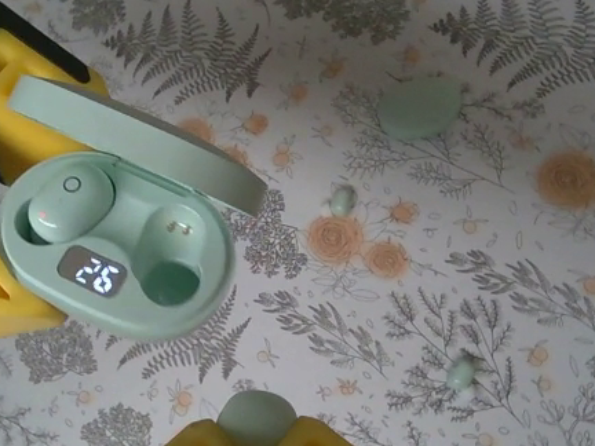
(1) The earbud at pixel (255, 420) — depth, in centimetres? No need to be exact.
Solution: About 8 cm.
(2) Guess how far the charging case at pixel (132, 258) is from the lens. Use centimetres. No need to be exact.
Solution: About 12 cm.
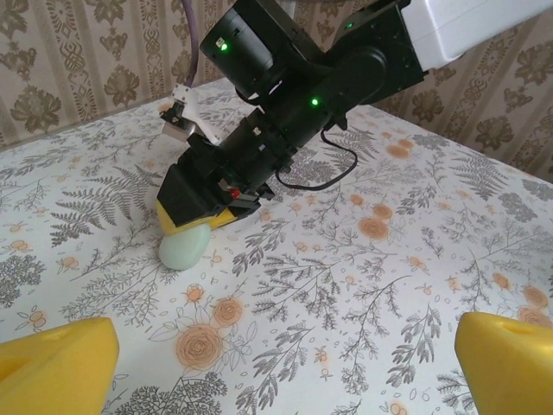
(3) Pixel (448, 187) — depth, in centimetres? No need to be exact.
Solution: About 54 cm.
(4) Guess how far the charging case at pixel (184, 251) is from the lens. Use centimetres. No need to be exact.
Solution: About 34 cm.
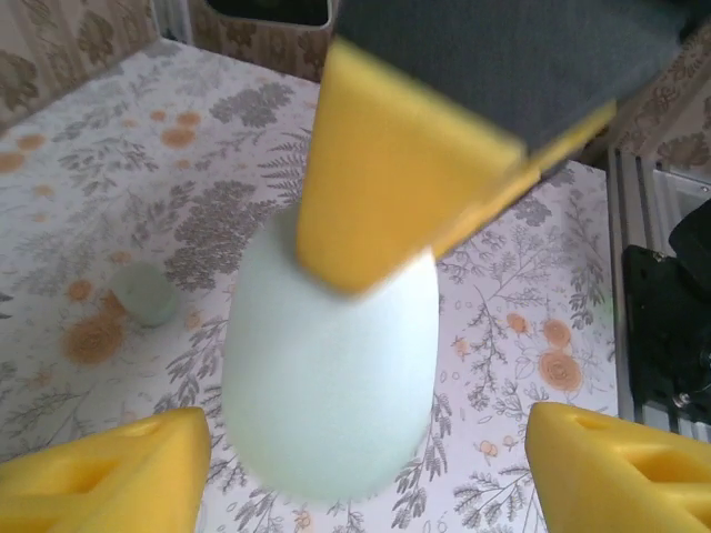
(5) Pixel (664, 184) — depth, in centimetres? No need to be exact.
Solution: About 59 cm.
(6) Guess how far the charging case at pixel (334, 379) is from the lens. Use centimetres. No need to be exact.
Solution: About 8 cm.
